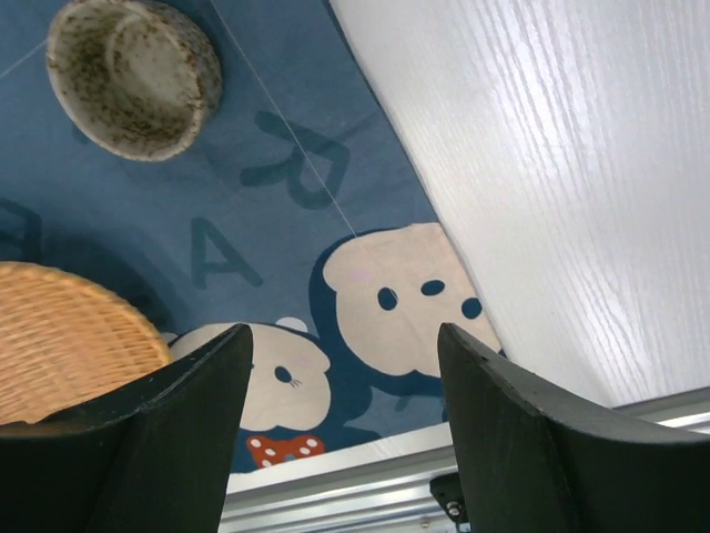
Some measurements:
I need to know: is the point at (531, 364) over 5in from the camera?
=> yes
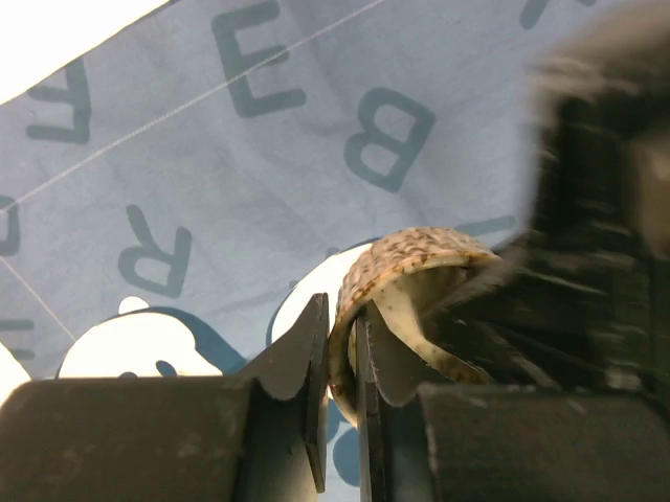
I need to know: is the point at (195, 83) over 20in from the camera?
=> no
